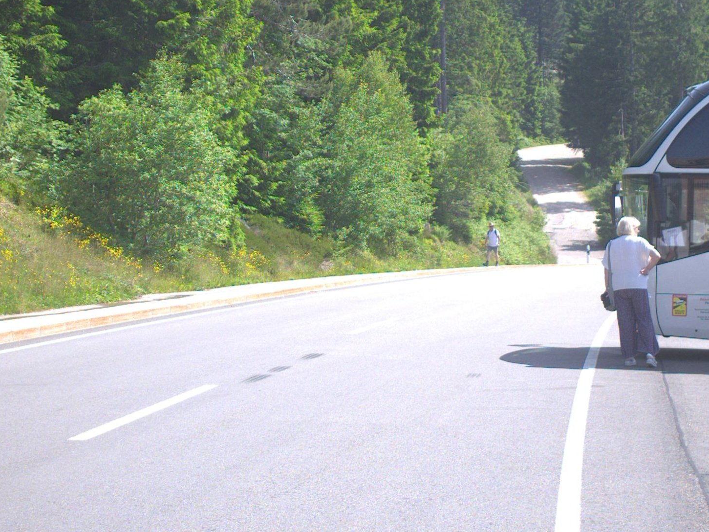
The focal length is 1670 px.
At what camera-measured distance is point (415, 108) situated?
6381cm

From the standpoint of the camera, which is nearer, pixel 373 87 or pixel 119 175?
pixel 119 175

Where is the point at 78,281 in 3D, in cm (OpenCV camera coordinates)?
(-509, 29, 3092)

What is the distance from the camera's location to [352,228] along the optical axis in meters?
58.0

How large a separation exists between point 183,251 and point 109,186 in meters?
2.38

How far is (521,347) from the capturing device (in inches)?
833

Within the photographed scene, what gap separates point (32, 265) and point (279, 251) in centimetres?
1973

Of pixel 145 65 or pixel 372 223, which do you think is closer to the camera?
pixel 145 65

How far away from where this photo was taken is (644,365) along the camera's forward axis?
1877cm

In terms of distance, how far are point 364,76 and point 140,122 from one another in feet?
84.9

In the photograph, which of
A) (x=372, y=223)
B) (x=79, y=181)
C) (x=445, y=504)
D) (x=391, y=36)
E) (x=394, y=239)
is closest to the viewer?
(x=445, y=504)

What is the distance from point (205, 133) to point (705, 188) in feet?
59.3

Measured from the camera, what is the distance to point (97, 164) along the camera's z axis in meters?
38.7

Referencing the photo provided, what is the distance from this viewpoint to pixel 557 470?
1067 cm

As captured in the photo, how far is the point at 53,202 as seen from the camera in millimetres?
37473

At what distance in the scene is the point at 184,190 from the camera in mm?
38302

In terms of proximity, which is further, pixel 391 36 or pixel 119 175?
pixel 391 36

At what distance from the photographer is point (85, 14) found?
46.3 metres

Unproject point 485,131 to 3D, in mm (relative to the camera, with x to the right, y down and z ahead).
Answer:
(6179, -6254, 78558)

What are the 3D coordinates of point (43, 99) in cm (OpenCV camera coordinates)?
(-759, -403, 4077)

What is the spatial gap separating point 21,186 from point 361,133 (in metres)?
22.3

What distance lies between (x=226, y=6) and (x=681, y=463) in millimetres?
36263

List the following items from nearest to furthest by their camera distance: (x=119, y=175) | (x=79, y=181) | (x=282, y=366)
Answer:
(x=282, y=366)
(x=119, y=175)
(x=79, y=181)
